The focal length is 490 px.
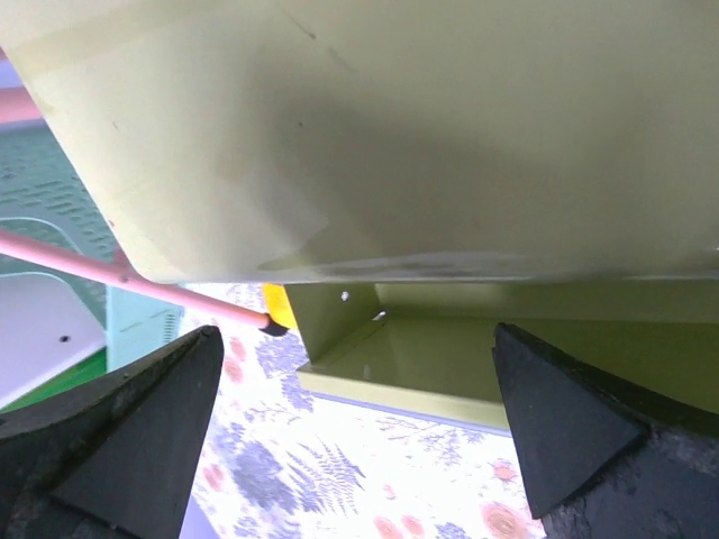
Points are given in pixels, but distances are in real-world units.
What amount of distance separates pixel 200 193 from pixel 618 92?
0.101m

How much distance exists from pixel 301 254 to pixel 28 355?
1.691 feet

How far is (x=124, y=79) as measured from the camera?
12.2 cm

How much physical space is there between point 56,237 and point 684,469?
55.1 centimetres

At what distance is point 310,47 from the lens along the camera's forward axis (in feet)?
0.277

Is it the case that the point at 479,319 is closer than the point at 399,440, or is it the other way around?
the point at 479,319

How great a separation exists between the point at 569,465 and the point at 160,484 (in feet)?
0.280

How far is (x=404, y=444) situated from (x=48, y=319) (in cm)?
40.8

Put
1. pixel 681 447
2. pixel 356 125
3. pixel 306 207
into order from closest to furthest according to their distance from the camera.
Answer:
pixel 681 447 → pixel 356 125 → pixel 306 207

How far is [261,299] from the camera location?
1.517 feet

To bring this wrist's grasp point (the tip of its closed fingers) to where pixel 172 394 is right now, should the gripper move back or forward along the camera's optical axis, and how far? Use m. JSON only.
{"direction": "back", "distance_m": 0.039}

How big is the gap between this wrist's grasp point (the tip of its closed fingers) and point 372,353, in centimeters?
6.2

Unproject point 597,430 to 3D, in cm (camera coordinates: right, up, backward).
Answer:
(4.2, -2.8, -8.4)

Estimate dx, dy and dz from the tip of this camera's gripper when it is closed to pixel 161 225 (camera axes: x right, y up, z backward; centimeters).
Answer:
(-6.1, 3.4, -0.3)

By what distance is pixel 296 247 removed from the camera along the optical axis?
120 mm

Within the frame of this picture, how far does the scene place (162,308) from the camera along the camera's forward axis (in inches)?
21.41

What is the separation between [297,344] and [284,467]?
0.640 ft

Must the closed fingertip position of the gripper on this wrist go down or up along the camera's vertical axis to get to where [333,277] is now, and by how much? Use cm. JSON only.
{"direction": "up", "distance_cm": 1.8}

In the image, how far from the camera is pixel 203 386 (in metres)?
0.131

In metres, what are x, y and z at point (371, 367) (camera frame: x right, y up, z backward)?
(0.005, -0.040, -0.196)

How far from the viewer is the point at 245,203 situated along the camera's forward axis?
12.1cm

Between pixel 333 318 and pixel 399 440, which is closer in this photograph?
pixel 333 318

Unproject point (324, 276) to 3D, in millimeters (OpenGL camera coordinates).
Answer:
(-9, -2, -122)

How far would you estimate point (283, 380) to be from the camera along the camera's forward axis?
0.490 metres

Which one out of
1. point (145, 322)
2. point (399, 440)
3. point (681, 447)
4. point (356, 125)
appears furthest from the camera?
point (145, 322)

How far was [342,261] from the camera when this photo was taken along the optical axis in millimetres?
112

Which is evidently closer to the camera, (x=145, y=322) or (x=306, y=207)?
(x=306, y=207)
